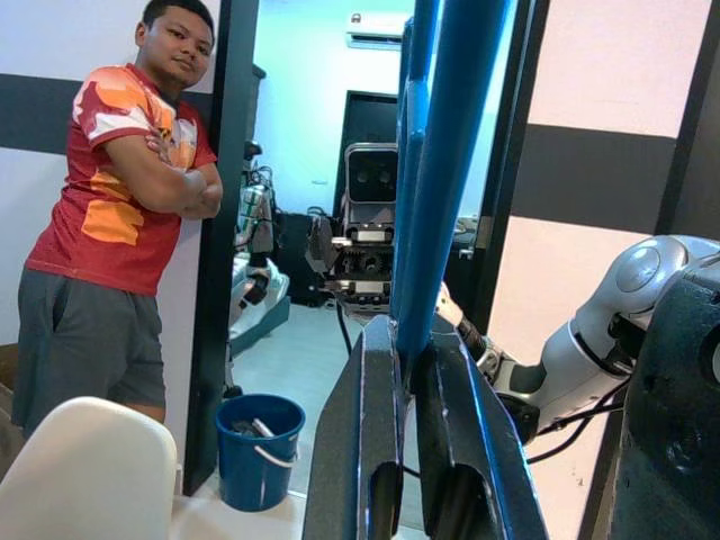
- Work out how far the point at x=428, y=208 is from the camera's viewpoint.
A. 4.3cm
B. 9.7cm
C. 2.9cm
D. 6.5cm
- D.
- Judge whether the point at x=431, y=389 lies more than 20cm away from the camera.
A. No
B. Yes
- A.
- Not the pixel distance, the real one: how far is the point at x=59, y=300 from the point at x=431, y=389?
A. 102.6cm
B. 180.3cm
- A.
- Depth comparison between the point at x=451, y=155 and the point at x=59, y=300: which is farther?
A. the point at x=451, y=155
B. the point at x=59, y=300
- B.
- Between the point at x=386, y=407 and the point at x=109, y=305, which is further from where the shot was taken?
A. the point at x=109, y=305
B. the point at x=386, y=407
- A.
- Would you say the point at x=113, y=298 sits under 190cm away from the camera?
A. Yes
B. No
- A.
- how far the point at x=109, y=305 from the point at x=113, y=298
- 1.5cm.
